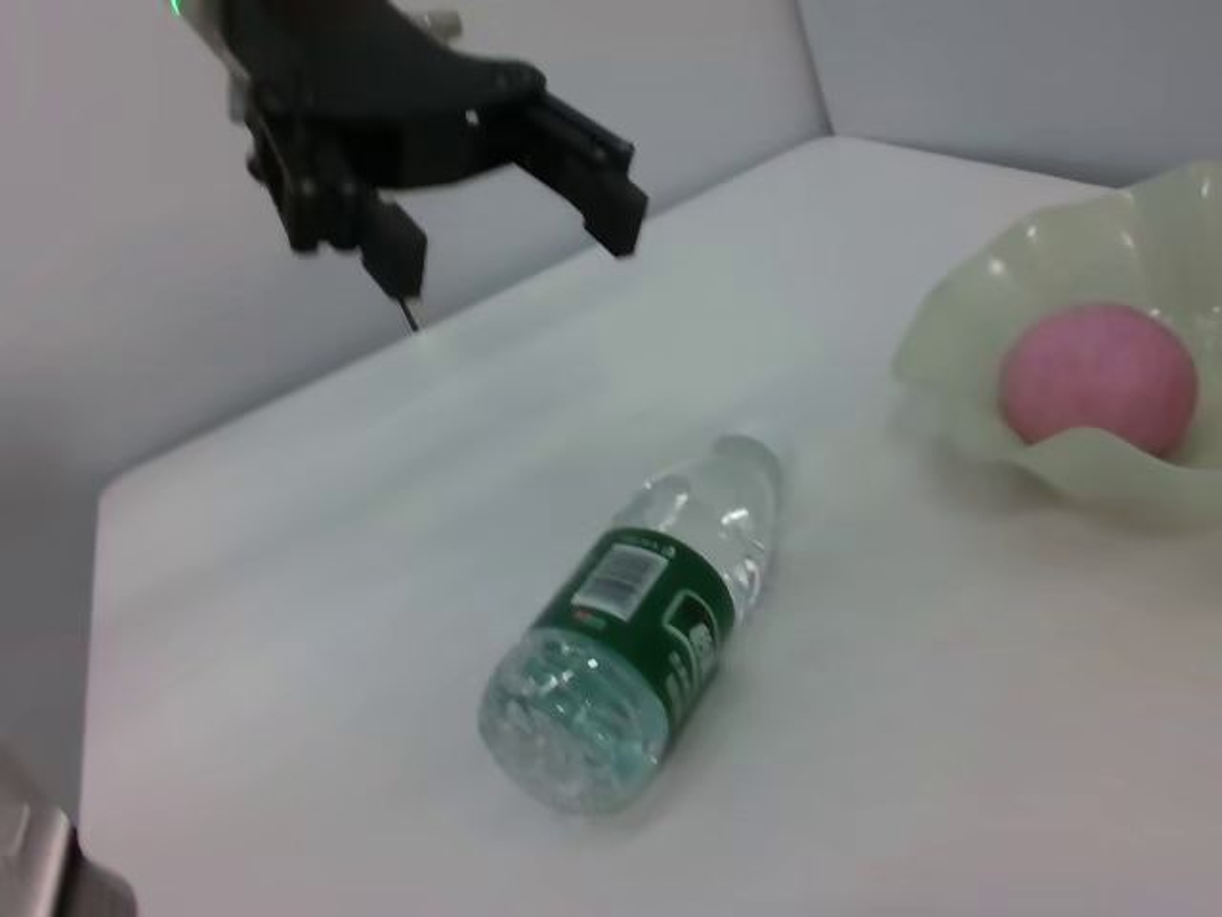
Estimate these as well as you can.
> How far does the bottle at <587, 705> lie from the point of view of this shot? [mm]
350 mm.
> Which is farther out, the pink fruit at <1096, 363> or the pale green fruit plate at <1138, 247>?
The pale green fruit plate.
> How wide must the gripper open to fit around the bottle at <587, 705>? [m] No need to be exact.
0.06 m.
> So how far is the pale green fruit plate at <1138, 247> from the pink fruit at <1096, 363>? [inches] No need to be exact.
5 in.
